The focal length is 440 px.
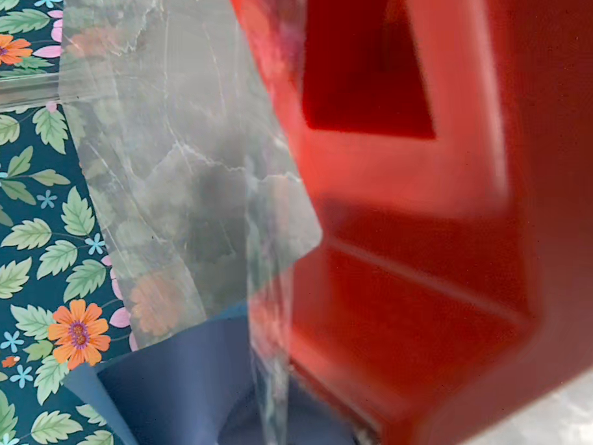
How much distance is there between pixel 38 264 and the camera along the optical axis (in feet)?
2.263

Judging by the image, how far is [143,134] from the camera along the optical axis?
0.352 meters

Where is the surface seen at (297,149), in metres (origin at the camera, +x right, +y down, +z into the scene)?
(0.000, -0.014, 0.090)

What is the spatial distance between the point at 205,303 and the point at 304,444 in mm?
160

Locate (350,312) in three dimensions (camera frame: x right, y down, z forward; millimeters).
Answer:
(10, 15, 78)

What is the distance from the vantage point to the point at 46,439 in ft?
2.169

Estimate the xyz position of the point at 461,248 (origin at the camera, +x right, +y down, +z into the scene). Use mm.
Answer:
(25, 4, 69)

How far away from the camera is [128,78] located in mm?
346

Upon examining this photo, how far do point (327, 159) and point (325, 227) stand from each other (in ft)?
0.063

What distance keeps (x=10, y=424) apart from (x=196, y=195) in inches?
23.44

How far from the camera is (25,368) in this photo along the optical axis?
660mm

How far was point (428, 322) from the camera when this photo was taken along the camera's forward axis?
7.2cm

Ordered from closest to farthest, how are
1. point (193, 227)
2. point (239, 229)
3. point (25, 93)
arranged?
point (239, 229)
point (193, 227)
point (25, 93)

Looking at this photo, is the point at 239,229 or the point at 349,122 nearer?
the point at 349,122

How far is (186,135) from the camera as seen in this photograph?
0.277 metres

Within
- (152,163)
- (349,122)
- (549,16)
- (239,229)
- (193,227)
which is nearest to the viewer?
(549,16)

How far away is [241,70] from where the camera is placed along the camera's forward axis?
200mm

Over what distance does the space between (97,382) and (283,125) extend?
0.151 m

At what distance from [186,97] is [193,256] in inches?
4.60

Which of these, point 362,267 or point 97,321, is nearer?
point 362,267

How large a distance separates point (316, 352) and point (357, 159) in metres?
0.032

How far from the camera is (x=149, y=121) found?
332 millimetres

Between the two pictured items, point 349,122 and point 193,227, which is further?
point 193,227
